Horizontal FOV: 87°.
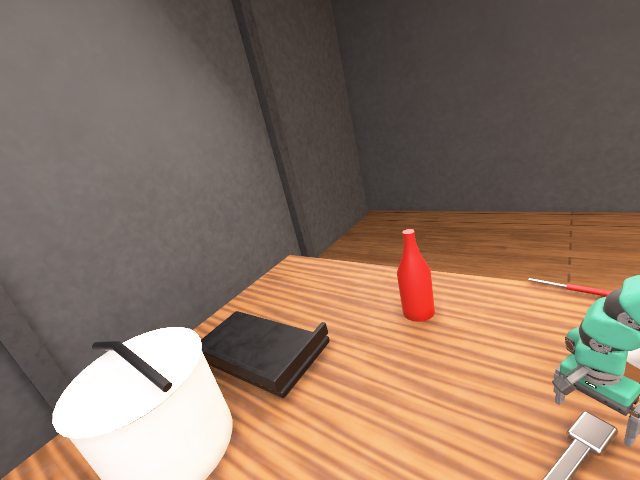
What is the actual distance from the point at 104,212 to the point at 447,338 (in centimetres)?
204.3

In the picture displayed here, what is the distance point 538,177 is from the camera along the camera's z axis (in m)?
3.530

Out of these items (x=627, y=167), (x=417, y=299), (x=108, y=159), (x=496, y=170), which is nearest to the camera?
(x=417, y=299)

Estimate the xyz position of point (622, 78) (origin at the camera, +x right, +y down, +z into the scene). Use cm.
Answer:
(257.4, -137.4, 286.2)

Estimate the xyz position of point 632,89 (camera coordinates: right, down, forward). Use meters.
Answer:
(2.655, -1.279, 2.859)

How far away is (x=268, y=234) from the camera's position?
321.1 cm

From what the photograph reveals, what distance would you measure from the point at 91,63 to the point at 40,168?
685 mm

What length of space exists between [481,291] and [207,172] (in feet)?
6.993

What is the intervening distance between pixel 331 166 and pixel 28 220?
2.883 m

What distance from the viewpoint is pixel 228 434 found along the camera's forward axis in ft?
3.158

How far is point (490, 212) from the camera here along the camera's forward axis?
392.6 centimetres

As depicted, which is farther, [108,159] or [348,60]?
[348,60]

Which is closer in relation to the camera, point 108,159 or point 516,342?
point 516,342

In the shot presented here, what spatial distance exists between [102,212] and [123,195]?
0.542 ft

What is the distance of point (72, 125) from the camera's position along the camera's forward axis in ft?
6.245

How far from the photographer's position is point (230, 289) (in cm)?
288.1

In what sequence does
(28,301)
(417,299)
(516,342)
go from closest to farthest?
(516,342), (417,299), (28,301)

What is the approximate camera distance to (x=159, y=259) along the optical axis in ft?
7.740

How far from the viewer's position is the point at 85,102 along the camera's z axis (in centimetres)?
194.7

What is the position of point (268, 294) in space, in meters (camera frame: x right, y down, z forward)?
(-0.254, 0.269, 1.660)

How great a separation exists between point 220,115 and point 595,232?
3.449m

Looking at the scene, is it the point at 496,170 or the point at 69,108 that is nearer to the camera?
the point at 69,108

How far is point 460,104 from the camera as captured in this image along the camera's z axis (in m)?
3.627
